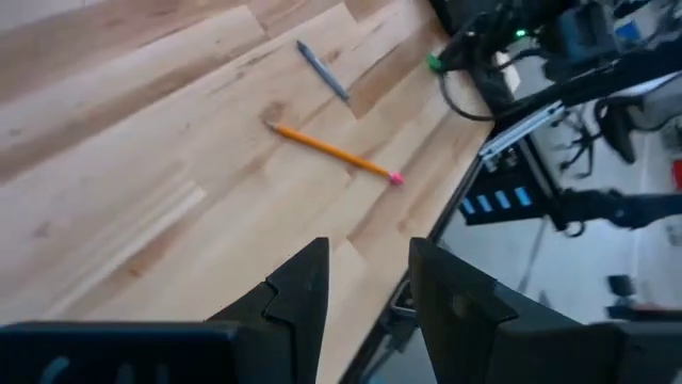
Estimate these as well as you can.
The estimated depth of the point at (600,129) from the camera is 2.928 m.
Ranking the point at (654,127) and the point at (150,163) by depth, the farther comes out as the point at (654,127).
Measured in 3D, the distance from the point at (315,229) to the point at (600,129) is 3.448 m.
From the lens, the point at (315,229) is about 0.370 m away.
